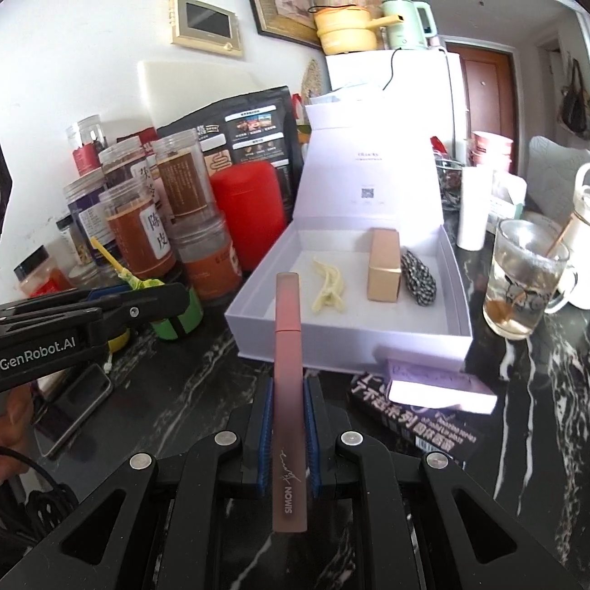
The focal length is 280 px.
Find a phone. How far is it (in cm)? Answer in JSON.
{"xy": [76, 409], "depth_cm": 25.7}
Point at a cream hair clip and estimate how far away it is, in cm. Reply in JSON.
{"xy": [331, 286], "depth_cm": 31.9}
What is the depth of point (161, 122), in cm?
38.9
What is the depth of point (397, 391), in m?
0.18
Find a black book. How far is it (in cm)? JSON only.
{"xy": [421, 431], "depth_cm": 15.7}
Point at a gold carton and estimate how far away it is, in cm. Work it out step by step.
Location: (385, 266)
Opposite edges: (368, 264), (400, 266)
Size in the image = √((400 − 368)² + (266 − 264)²) = 32 px
True size ≈ 3.5 cm
Depth = focal length × true size ÷ size in the image = 280 × 3.5 ÷ 32 = 30.6 cm
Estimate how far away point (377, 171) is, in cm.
38.4
